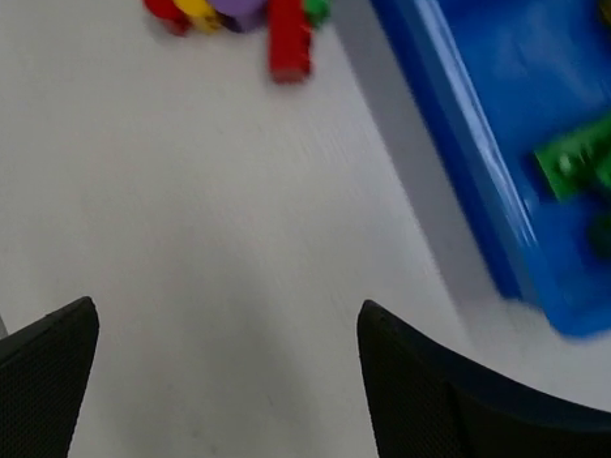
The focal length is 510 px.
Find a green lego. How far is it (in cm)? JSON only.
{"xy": [567, 161], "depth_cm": 28.2}
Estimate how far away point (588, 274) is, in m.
0.27
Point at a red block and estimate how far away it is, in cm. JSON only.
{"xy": [289, 31], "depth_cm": 28.6}
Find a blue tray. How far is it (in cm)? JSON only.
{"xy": [512, 63], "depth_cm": 29.3}
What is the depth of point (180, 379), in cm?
34.4
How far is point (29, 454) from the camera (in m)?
0.10
